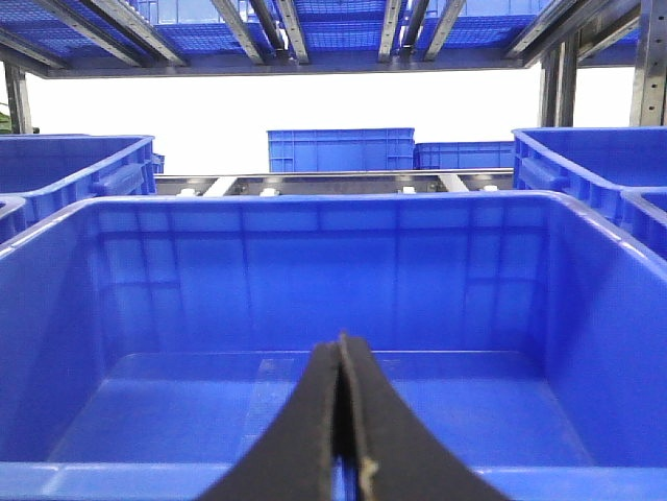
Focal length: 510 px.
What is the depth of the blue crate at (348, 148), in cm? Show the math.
Physical size ≈ 42.5 cm
Edges: (269, 151), (413, 149)
Size in the image = √((413 − 269)² + (151 − 149)²) = 144 px
Distance = focal length × physical size ÷ size in the image = 510 × 42.5 ÷ 144 = 150.5 cm
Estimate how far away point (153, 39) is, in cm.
177.3
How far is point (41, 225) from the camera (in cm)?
39.8
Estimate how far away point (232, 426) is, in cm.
42.0
